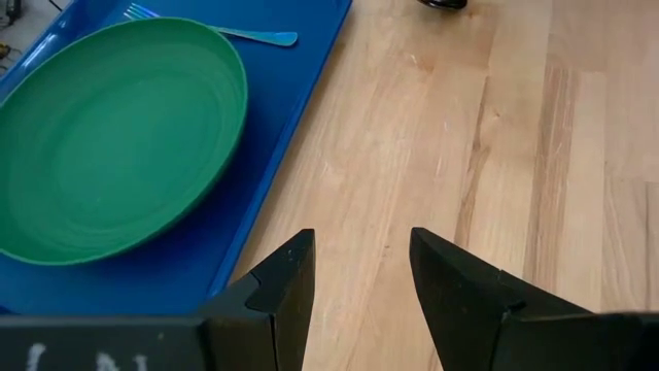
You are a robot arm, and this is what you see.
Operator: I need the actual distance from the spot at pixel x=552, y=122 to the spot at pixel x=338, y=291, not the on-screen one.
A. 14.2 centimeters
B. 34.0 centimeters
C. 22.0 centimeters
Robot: C.
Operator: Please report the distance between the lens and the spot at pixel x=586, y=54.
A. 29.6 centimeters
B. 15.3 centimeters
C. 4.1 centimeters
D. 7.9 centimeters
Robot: A.
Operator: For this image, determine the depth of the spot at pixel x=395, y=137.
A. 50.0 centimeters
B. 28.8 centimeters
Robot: B.
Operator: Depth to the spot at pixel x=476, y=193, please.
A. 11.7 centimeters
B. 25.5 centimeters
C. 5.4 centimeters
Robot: B.
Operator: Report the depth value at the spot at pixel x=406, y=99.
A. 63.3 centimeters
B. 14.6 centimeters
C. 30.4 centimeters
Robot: C.
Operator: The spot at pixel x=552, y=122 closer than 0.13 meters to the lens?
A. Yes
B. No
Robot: B.
